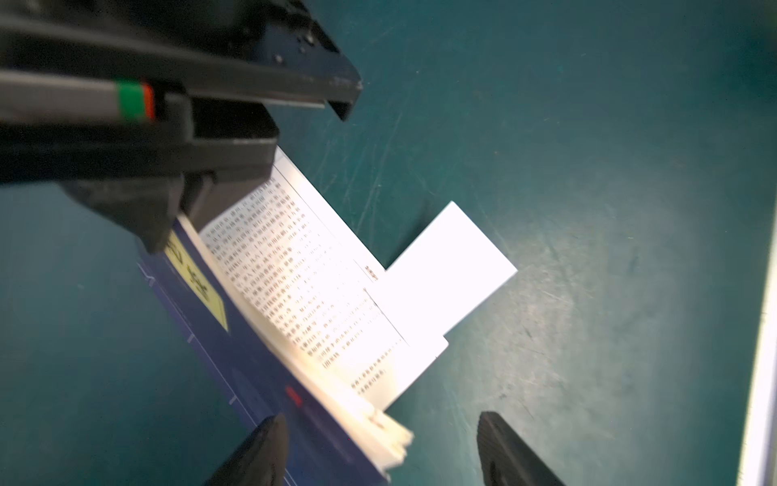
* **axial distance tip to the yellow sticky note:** 1.6 inches
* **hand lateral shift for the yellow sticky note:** left 3.5 inches
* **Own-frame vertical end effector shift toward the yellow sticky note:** up
